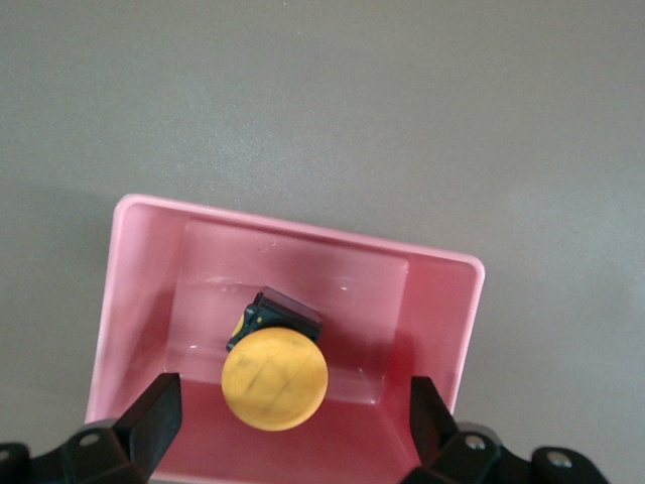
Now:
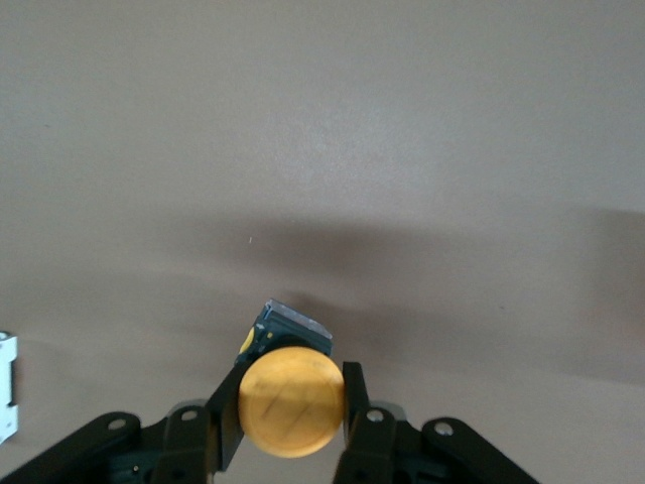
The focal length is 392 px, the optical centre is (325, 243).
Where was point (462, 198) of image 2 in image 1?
out of view
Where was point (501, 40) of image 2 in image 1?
out of view
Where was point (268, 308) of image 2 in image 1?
moved
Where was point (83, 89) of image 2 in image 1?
out of view
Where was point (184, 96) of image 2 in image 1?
out of view
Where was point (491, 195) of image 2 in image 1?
out of view
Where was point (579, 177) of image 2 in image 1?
[11, 150]
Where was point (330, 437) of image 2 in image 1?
moved
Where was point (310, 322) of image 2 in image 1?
moved
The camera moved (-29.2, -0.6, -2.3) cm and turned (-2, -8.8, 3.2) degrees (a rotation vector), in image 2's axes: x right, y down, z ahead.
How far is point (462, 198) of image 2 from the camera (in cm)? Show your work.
Same point in image 1: out of view, so can't triangulate
Estimated depth ≈ 24.8 cm
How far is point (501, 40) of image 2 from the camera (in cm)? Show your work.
Same point in image 1: out of view, so can't triangulate
Estimated depth ≈ 23.6 cm
